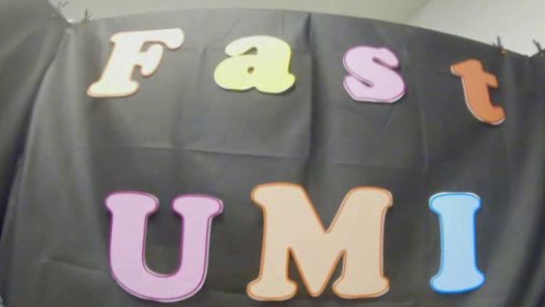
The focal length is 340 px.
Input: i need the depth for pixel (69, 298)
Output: The distance from the camera to pixel (69, 298) comes out to 0.659 metres.
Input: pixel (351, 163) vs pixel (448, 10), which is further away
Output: Of pixel (351, 163) and pixel (448, 10), the more remote from the camera is pixel (448, 10).
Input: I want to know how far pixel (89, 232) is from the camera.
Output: The z-distance from the camera to pixel (89, 232) is 0.749 metres.
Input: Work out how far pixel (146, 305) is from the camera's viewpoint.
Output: Pixel (146, 305) is at a depth of 0.676 metres.
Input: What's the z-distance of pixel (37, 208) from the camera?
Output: In this image, the depth of pixel (37, 208) is roughly 0.741 metres.
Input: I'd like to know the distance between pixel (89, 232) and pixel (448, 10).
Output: The estimated distance from pixel (448, 10) to pixel (89, 232) is 2.626 metres.
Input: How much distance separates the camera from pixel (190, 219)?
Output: From the lens, pixel (190, 219) is about 0.770 metres away.
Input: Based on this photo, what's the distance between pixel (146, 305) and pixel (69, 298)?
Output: Pixel (146, 305) and pixel (69, 298) are 0.212 metres apart.
